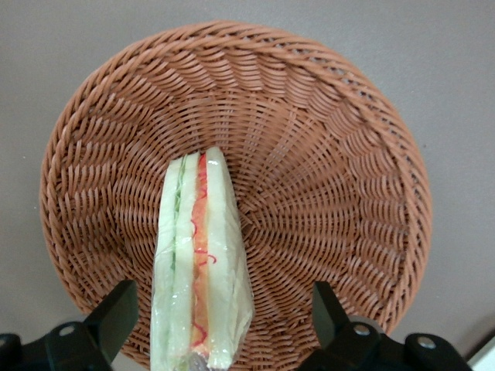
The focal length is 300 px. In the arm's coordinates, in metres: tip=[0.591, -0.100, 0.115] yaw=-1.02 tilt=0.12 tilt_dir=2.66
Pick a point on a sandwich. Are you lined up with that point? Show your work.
Sandwich: pixel (197, 233)
Going straight down, the gripper lands at: (236, 255)
Error right in the image ≈ -0.026 m
Error up in the image ≈ 0.015 m
Image right, in the arm's axes = (cos(yaw), sin(yaw)) = (cos(-1.02), sin(-1.02)) = (0.523, -0.852)
Image up, in the arm's axes = (-sin(yaw), cos(yaw)) = (0.852, 0.523)
Move = error right × image right + error up × image up = -0.026 × (0.523, -0.852) + 0.015 × (0.852, 0.523) = (-0.001, 0.030) m
Goal = tip + move = (0.591, -0.100) + (-0.001, 0.030) = (0.590, -0.070) m
Length of the move = √((-0.001)² + 0.030²) = 0.030 m
Lined up (within 0.02 m)? 0.030 ≥ 0.02, so no
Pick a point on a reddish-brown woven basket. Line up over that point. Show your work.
Reddish-brown woven basket: pixel (326, 154)
Going straight down, the gripper lands at: (236, 255)
Error right in the image ≈ 0.064 m
Error up in the image ≈ 0.060 m
Image right, in the arm's axes = (cos(yaw), sin(yaw)) = (cos(-1.02), sin(-1.02)) = (0.523, -0.852)
Image up, in the arm's axes = (-sin(yaw), cos(yaw)) = (0.852, 0.523)
Move = error right × image right + error up × image up = 0.064 × (0.523, -0.852) + 0.060 × (0.852, 0.523) = (0.085, -0.023) m
Goal = tip + move = (0.591, -0.100) + (0.085, -0.023) = (0.676, -0.123) m
Length of the move = √(0.085² + (-0.023)²) = 0.088 m
Lined up to begin with (within 0.02 m)? 0.088 ≥ 0.02, so no
